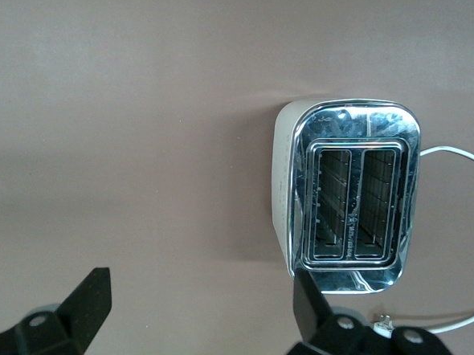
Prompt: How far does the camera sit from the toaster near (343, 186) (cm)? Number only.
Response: 38.2

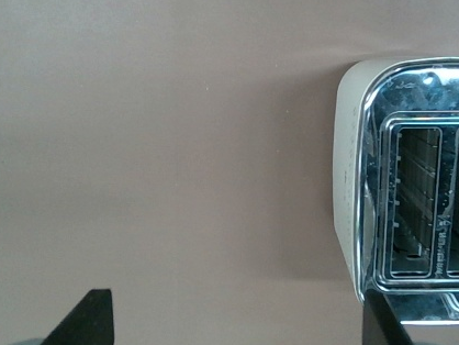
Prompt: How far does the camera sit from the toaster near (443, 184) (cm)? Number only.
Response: 37.2

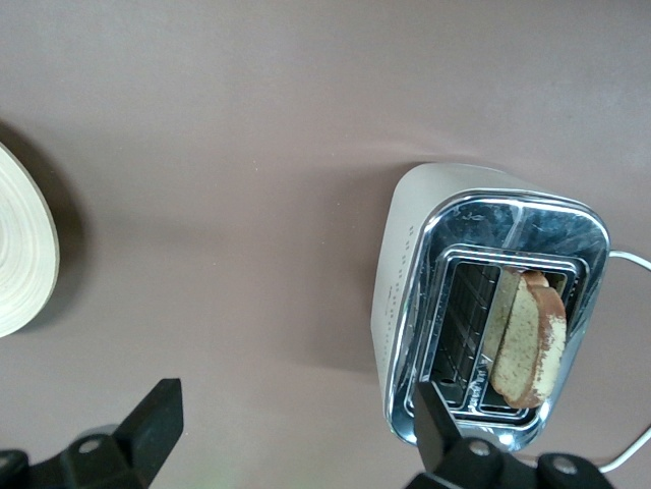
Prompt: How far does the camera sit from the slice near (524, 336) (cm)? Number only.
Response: 29.4

